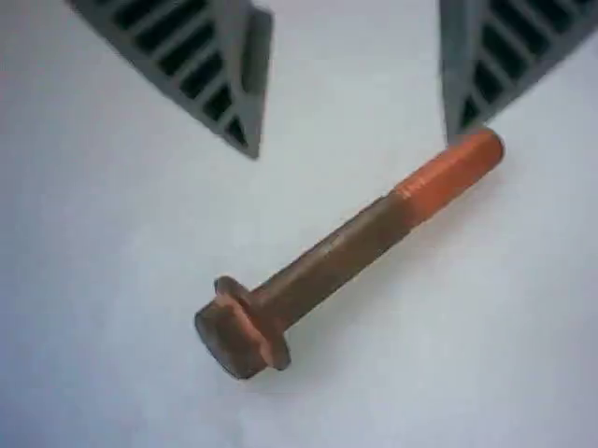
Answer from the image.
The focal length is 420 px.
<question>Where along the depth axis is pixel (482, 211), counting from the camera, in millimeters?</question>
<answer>~198 mm.</answer>
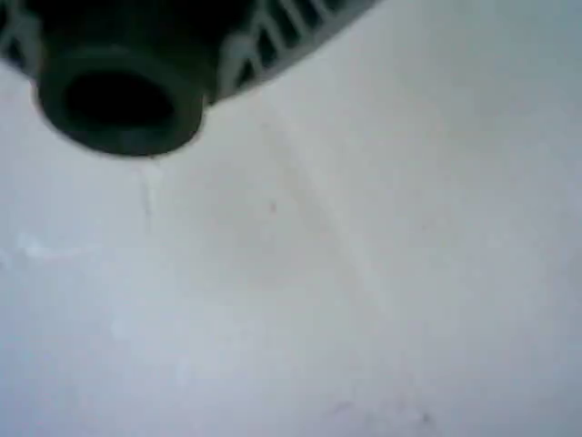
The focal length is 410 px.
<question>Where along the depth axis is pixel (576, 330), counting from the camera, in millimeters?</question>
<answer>~187 mm.</answer>
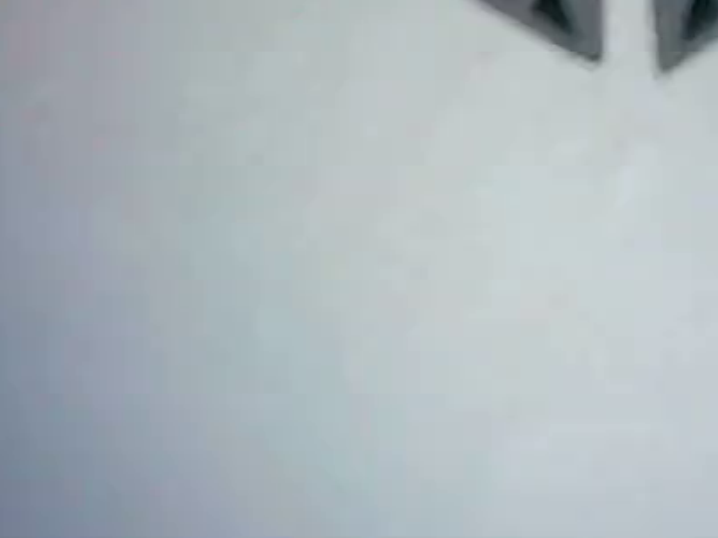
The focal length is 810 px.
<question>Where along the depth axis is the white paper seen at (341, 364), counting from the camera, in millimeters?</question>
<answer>~174 mm.</answer>
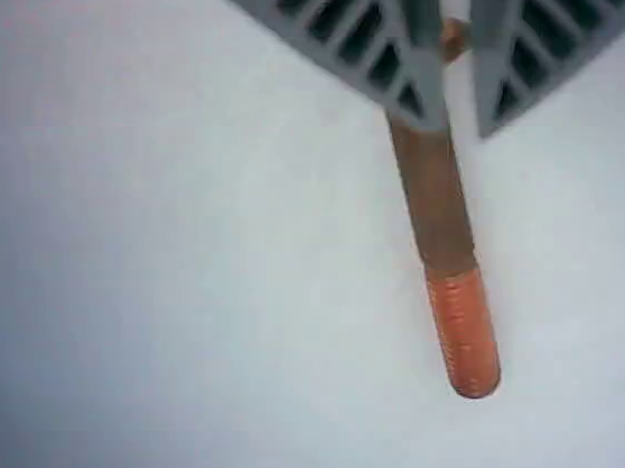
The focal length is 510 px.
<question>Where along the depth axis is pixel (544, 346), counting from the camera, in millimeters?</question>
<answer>~176 mm.</answer>
